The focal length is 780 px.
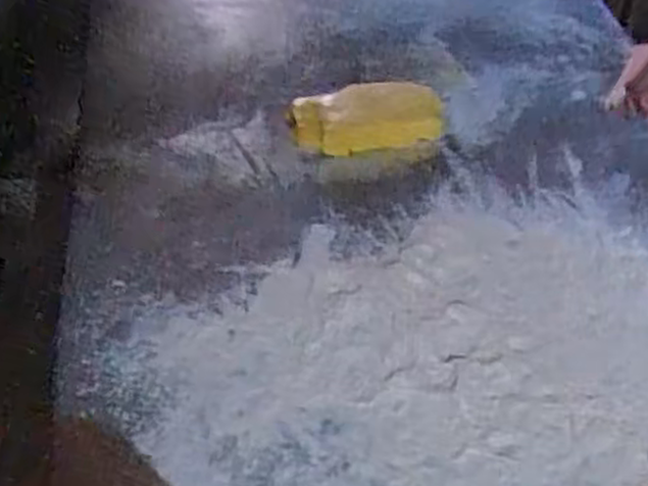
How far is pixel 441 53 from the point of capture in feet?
2.893

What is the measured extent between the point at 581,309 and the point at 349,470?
241 millimetres

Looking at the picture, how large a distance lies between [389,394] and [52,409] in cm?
25.6

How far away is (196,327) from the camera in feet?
2.098

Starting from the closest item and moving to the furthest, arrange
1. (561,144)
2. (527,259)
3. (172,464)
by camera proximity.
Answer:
(172,464) < (527,259) < (561,144)

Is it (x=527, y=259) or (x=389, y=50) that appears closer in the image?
(x=527, y=259)

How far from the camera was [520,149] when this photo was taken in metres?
0.788

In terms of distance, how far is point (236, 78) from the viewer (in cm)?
87.0

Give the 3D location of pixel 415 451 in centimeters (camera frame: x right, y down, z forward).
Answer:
(6.6, 15.0, 56.2)

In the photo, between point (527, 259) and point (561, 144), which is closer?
point (527, 259)

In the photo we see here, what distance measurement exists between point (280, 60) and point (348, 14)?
11.4cm

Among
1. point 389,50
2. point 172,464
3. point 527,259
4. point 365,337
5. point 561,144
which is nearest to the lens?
point 172,464

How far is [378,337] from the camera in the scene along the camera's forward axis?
2.011ft

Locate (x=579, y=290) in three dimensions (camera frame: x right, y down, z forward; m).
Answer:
(0.215, 0.040, 0.660)

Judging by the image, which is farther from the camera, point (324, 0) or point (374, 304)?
point (324, 0)

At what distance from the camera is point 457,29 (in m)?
0.915

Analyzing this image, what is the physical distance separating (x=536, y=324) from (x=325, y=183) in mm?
244

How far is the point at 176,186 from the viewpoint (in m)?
0.763

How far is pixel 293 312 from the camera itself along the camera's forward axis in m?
0.638

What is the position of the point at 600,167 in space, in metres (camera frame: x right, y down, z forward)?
(0.270, -0.073, 0.763)

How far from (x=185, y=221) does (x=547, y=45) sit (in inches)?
18.33

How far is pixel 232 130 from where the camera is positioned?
0.800 meters

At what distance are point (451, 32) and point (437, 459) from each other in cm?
53.8
